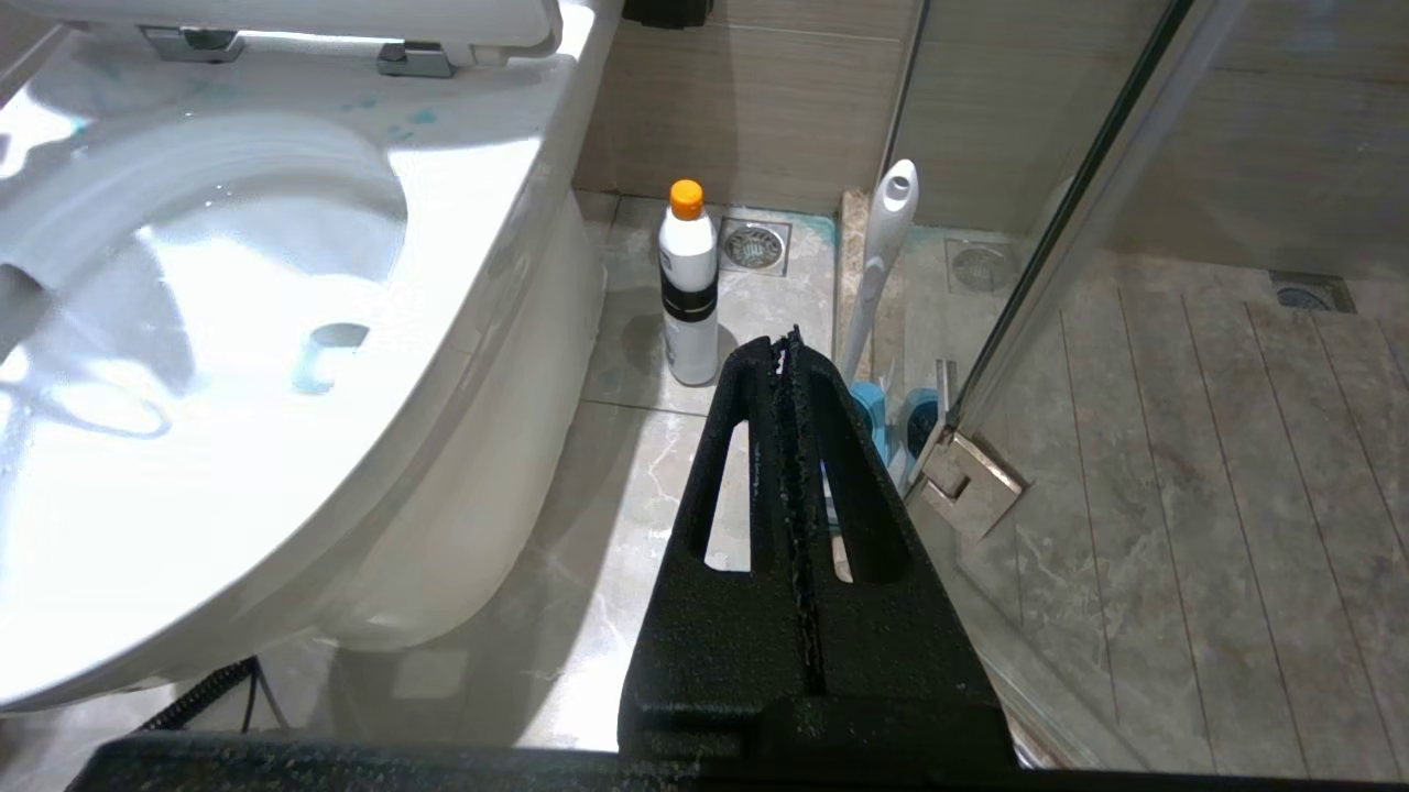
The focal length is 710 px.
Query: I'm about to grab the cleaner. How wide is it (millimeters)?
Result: roughly 61 millimetres
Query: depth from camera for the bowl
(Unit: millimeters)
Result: roughly 604 millimetres
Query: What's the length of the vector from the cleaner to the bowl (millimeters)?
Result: roughly 432 millimetres
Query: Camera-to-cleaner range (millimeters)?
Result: roughly 748 millimetres
